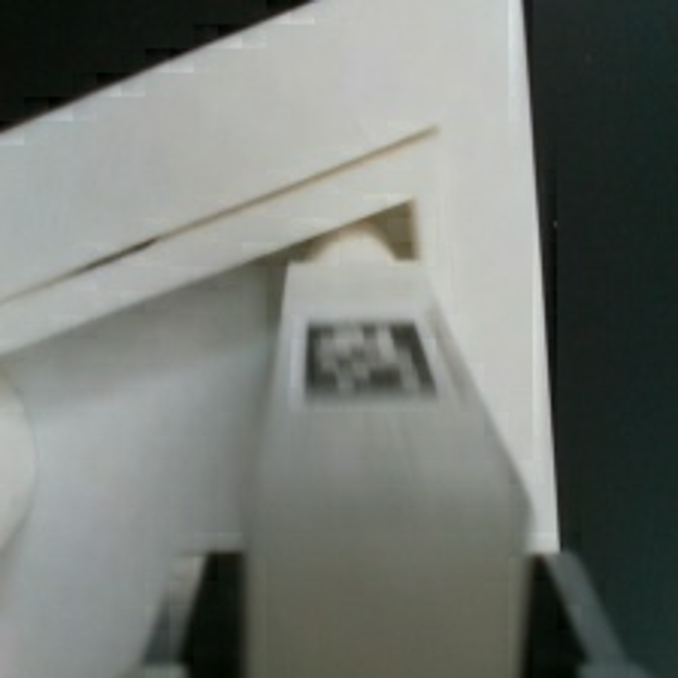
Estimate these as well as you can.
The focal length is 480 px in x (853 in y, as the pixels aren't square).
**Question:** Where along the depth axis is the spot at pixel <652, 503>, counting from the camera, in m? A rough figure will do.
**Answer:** around 0.15 m

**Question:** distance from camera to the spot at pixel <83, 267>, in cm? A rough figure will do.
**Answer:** around 11 cm

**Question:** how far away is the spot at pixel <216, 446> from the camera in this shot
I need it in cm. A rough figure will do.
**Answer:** around 14 cm

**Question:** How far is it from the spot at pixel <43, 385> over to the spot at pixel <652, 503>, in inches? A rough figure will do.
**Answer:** around 7 in

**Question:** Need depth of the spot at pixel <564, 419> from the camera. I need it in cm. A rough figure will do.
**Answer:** around 15 cm

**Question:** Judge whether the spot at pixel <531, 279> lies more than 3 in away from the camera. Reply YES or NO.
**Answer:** YES

